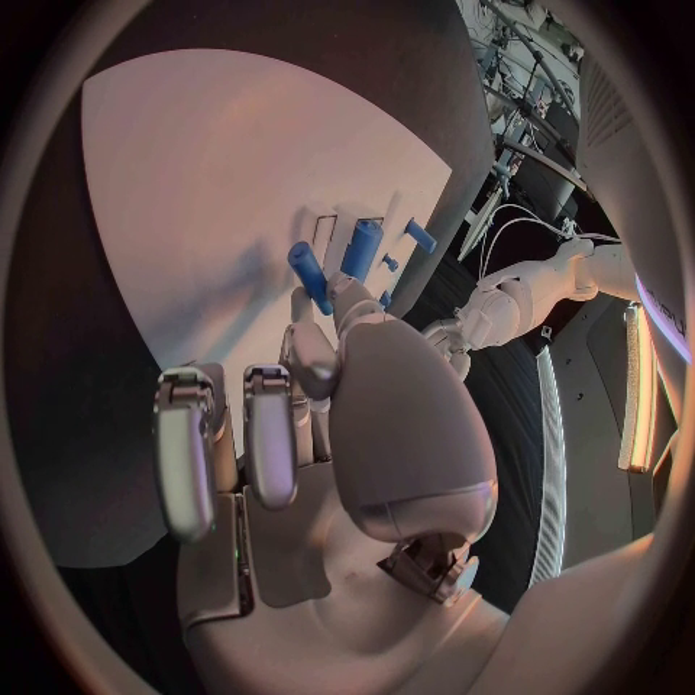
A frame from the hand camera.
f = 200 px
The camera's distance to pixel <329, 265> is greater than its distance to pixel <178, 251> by 8.5 cm.
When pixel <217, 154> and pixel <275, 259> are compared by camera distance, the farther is pixel <275, 259>.
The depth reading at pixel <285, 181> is 9.5 cm.
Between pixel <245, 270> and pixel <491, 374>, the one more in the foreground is pixel <245, 270>.
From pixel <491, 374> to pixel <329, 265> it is 170.2 cm.
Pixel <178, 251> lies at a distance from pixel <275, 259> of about 6.5 cm.
